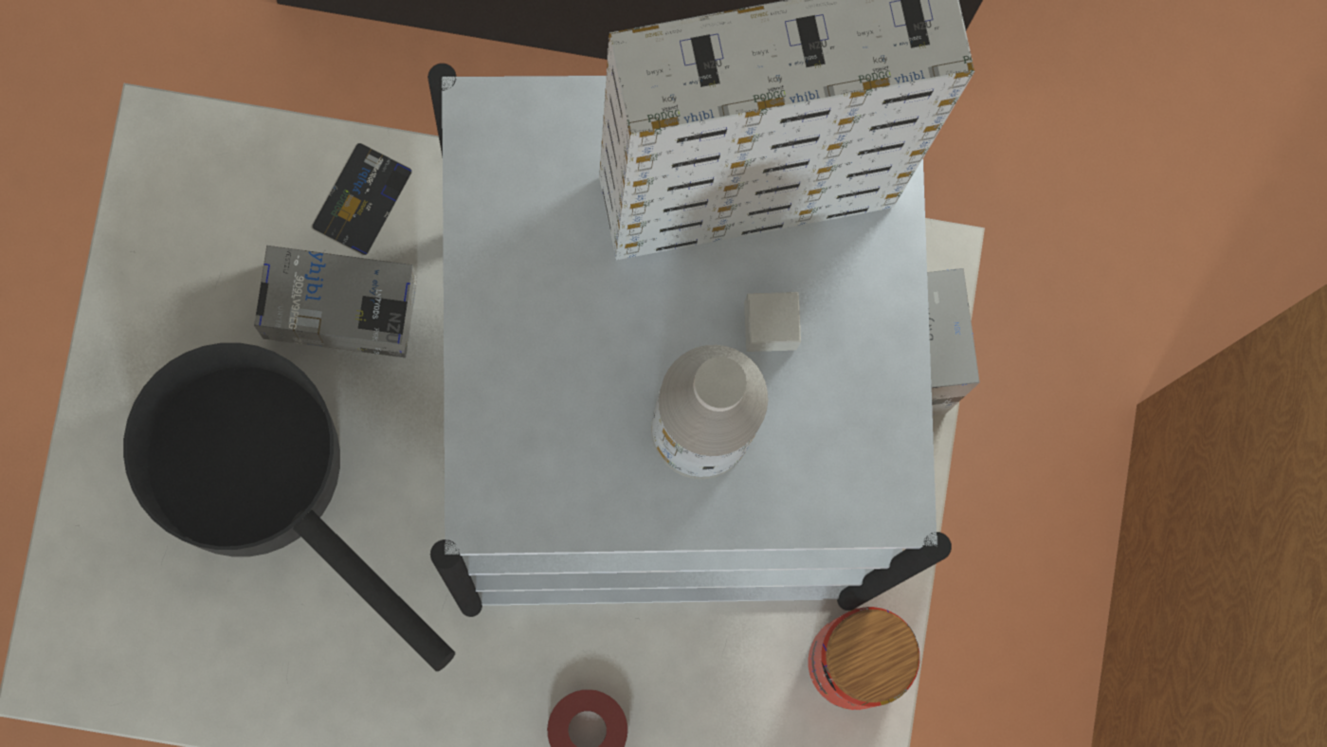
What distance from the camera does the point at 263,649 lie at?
2.109 metres

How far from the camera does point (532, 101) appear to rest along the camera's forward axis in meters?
1.674

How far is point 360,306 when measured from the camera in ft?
6.862

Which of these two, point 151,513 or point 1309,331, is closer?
point 151,513

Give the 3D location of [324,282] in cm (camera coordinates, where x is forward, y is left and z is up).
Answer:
(209.4, 28.2, 7.6)

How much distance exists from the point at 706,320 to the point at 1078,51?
149.7 cm

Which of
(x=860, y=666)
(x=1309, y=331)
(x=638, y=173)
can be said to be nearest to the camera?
(x=638, y=173)

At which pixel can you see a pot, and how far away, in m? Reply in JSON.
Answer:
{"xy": [250, 468], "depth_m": 2.129}

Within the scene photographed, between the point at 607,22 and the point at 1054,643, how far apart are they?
882 millimetres

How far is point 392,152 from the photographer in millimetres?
2181

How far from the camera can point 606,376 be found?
5.402 feet

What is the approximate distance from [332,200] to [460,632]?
388mm

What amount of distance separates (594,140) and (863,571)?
47.0 centimetres

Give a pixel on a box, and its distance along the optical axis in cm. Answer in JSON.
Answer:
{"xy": [336, 301], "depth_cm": 209.1}

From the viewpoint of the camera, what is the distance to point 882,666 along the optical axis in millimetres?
1996

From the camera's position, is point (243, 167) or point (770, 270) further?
point (243, 167)

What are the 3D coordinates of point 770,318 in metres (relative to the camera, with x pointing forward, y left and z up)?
(1.624, -0.069, 0.036)

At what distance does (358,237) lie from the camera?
2.167 m

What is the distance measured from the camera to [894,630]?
6.564 ft
